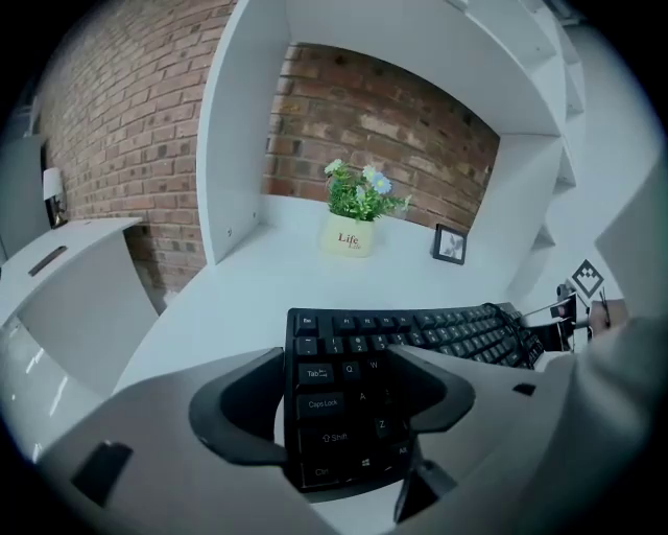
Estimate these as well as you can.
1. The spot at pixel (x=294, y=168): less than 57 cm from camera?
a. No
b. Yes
b
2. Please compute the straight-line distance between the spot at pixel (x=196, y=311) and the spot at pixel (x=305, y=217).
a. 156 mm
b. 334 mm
b
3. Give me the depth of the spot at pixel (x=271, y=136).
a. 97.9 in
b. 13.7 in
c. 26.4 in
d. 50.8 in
b
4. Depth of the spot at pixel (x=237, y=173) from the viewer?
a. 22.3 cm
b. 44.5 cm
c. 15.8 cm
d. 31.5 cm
a
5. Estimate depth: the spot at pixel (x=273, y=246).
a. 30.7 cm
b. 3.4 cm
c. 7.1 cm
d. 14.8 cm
a
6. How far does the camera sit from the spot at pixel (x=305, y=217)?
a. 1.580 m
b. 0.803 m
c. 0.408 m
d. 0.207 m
c
